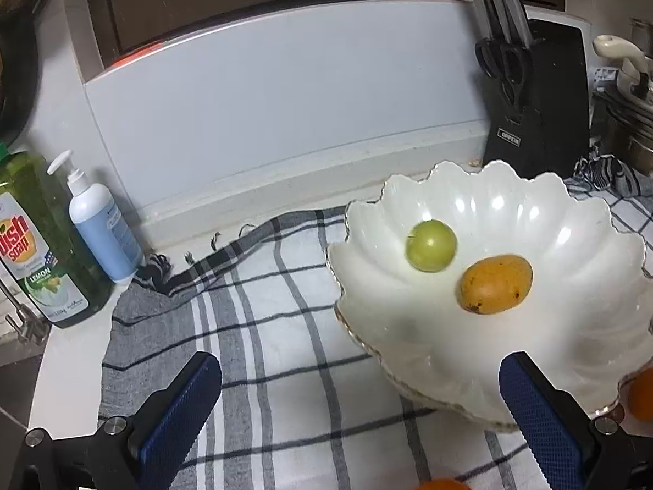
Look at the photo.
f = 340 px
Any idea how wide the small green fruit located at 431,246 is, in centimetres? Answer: I'd put it at 4.6 cm.
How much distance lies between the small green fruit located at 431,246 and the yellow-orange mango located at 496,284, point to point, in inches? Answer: The distance is about 2.6 in.
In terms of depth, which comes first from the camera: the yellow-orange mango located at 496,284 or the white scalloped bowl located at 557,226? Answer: It looks like the yellow-orange mango is nearer.
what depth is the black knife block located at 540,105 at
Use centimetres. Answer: 33.4 cm from the camera.
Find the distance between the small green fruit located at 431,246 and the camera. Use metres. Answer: 0.292 m.
